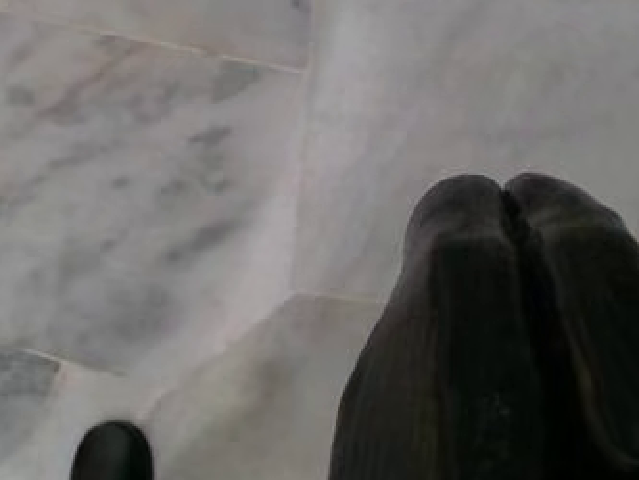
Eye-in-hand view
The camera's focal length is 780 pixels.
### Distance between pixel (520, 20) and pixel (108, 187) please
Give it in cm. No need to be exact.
~44 cm

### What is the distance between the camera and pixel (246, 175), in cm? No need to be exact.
~76 cm

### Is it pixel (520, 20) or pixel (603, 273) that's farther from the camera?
pixel (520, 20)

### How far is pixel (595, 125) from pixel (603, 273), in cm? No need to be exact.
~71 cm

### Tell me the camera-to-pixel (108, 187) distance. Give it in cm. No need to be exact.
~79 cm

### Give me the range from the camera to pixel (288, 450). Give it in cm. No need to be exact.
~71 cm

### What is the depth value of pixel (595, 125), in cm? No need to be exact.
~72 cm

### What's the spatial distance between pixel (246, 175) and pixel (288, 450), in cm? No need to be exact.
~26 cm

